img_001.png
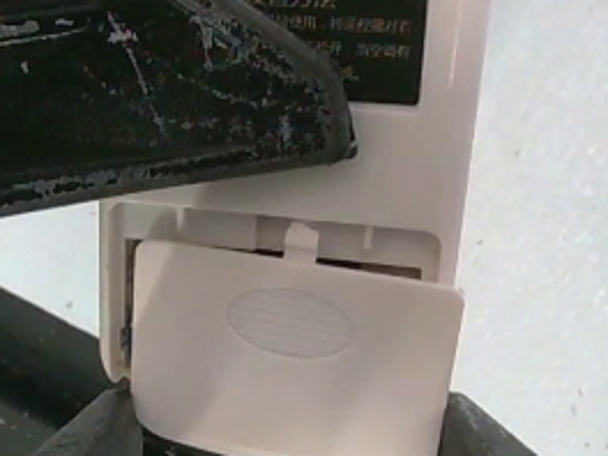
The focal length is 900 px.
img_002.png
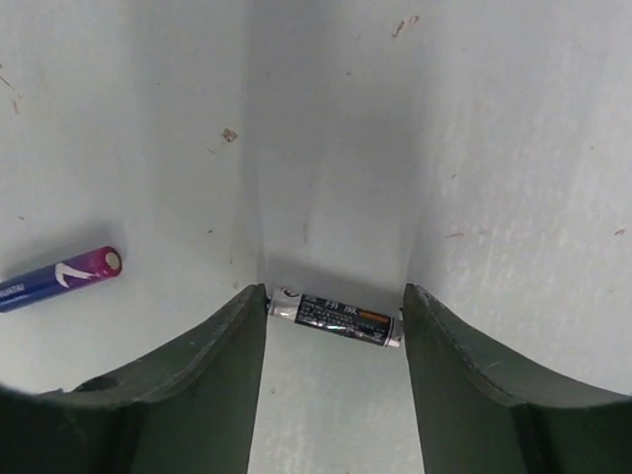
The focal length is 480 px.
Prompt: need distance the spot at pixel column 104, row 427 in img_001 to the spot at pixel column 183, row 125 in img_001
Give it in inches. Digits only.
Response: 1.7

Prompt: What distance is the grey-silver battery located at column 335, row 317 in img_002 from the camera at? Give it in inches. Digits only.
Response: 5.9

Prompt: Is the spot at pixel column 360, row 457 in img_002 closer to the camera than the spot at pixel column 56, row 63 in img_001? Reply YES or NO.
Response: NO.

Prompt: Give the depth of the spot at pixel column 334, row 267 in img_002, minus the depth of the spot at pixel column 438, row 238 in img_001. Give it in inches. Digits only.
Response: 0.8

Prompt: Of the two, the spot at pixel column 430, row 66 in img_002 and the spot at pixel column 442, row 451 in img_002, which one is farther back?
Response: spot at pixel column 430, row 66 in img_002

